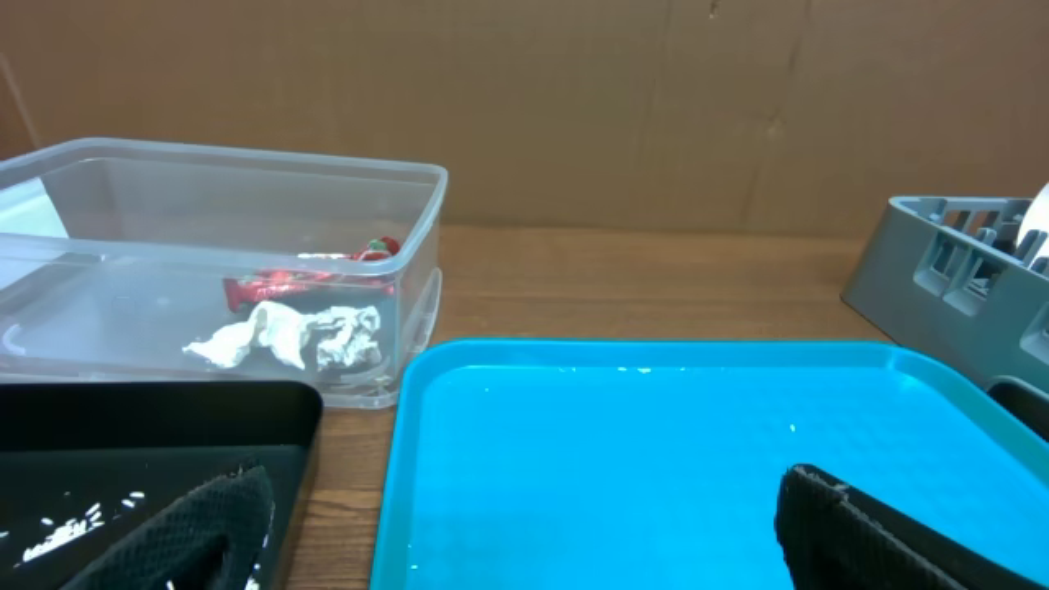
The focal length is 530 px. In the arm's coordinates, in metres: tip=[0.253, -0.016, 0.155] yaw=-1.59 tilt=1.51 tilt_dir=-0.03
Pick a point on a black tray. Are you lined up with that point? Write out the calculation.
Black tray: pixel (104, 441)
Spot straight below the gripper: below the picture
Gap right in the picture ≈ -0.221 m
Gap up in the picture ≈ 0.148 m
Picture right, in the arm's axes = (cos(yaw), sin(yaw)) = (cos(-1.59), sin(-1.59)) = (-0.019, -1.000)
Picture up, in the arm's axes = (-sin(yaw), cos(yaw)) = (1.000, -0.019)
Move = gap right × picture right + gap up × picture up = -0.221 × (-0.019, -1.000) + 0.148 × (1.000, -0.019) = (0.152, 0.218) m
Goal = tip + move = (0.253, -0.016) + (0.152, 0.218) = (0.405, 0.202) m
Distance to move = √(0.152² + 0.218²) = 0.266 m
Lined up (within 0.02 m)? 0.266 ≥ 0.02, so no
